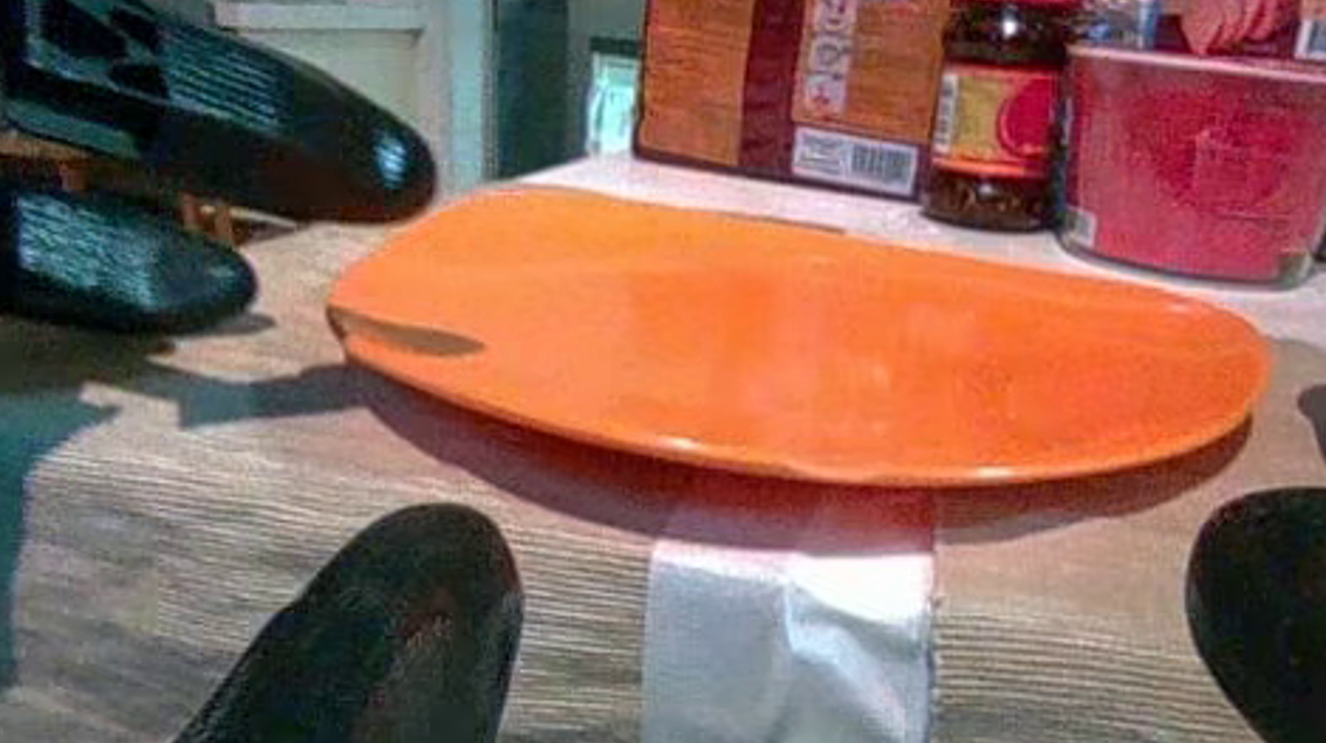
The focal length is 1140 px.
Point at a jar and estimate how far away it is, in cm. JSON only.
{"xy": [1007, 24], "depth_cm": 50.8}
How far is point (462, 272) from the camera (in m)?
0.308
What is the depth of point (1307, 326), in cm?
41.1
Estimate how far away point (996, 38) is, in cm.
51.0
